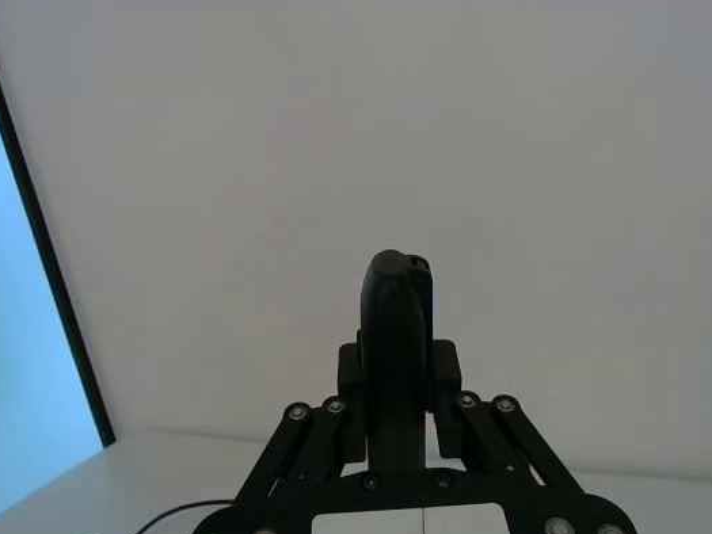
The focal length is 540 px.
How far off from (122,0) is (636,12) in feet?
1.867

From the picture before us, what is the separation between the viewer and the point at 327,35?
54.0 cm

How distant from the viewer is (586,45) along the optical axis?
442 mm

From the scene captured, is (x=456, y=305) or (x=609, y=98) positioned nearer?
(x=609, y=98)

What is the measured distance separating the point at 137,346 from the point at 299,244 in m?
0.348

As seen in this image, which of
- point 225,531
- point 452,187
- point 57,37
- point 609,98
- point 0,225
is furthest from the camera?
point 0,225

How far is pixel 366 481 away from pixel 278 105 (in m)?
0.530

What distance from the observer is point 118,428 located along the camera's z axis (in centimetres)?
89.3

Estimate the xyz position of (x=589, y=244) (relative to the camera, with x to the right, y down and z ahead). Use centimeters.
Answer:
(21.7, -2.1, 48.6)

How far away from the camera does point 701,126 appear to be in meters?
0.422

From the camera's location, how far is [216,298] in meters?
0.710

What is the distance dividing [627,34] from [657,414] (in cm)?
35.2

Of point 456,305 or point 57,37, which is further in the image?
point 57,37

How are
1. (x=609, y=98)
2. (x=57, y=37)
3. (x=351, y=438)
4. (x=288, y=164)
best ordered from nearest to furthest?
1. (x=351, y=438)
2. (x=609, y=98)
3. (x=288, y=164)
4. (x=57, y=37)

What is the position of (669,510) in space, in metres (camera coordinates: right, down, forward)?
(0.275, 0.214, 0.460)

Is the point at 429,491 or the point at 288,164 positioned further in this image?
the point at 288,164

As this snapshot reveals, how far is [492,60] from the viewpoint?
47.9 centimetres

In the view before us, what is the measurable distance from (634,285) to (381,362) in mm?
410

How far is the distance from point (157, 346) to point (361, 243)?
38.2cm

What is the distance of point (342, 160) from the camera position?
1.876 ft

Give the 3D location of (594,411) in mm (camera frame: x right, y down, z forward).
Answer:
(241, 146, 531)

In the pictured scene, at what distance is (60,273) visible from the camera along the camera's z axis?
839 mm

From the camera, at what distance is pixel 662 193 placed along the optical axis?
44.8 centimetres
